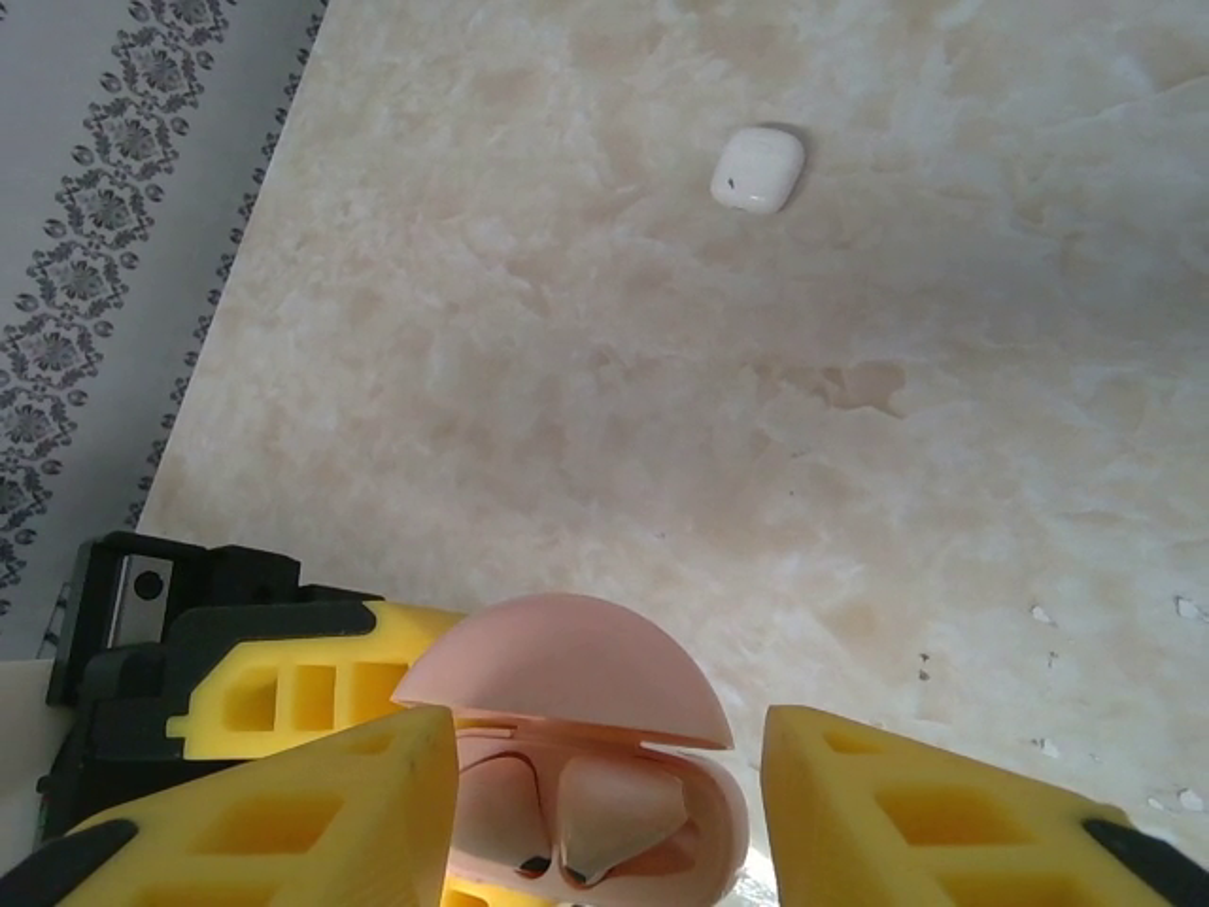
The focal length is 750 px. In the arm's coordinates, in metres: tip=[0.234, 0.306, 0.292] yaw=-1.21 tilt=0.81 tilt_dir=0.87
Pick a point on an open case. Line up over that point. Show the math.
Open case: pixel (567, 671)
Where the gripper would land: (625, 738)
Offset right in the image ~ -0.008 m
Offset up in the image ~ 0.008 m
Image right, in the arm's axes = (cos(yaw), sin(yaw)) = (cos(-1.21), sin(-1.21)) = (0.353, -0.936)
Image up, in the arm's axes = (-sin(yaw), cos(yaw)) = (0.936, 0.353)
Move = offset right * image right + offset up * image up = -0.008 * (0.353, -0.936) + 0.008 * (0.936, 0.353) = (0.005, 0.010) m
Goal = tip + move = (0.234, 0.306) + (0.005, 0.010) = (0.239, 0.316) m
Distance to move = sqrt(0.005**2 + 0.010**2) = 0.011 m
Lined up already (within 0.02 m)? 0.011 < 0.02, so yes
